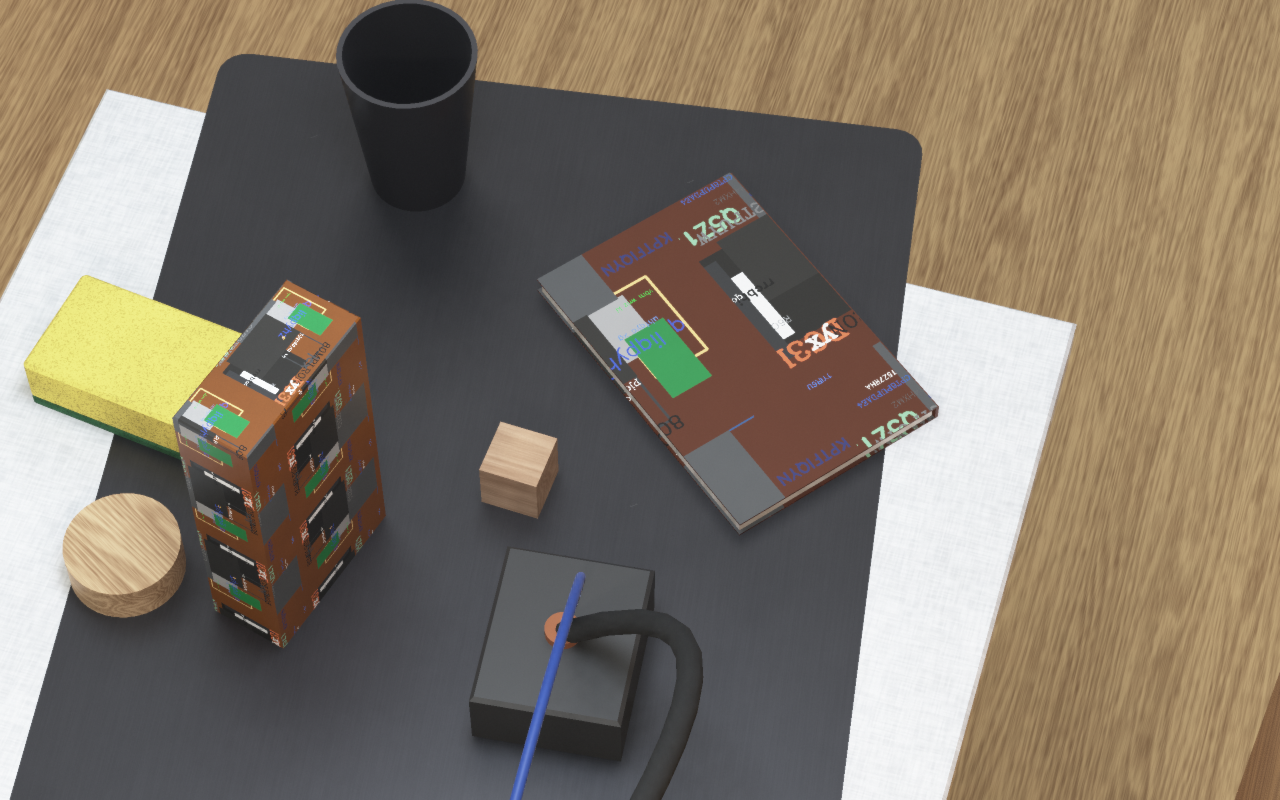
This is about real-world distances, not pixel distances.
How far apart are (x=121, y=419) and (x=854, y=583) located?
14.95 inches

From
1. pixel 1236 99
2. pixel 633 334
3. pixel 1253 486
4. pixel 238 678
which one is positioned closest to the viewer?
pixel 238 678

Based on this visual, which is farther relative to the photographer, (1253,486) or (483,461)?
(1253,486)

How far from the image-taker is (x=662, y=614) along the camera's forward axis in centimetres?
142.9

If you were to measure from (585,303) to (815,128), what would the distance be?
0.177m

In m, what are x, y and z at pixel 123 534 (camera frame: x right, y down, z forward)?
(-0.255, 0.066, 1.559)

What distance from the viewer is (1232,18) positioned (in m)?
2.795

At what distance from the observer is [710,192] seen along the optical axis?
169.1 centimetres

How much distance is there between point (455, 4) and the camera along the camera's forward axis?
280.3 centimetres

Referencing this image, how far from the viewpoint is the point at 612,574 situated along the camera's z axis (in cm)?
152.8

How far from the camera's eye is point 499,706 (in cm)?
149.0

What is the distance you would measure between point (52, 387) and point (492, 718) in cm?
29.7

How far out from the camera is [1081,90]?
275.0cm

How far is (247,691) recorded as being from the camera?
5.041 ft

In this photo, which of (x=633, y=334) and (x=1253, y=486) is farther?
(x=1253, y=486)

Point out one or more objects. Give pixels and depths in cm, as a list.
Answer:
- book [736, 352]: 163.4 cm
- sponge [123, 362]: 160.1 cm

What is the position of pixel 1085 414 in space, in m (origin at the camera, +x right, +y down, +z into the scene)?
(0.362, 0.012, 2.564)

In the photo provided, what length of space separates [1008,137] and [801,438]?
1.167 m
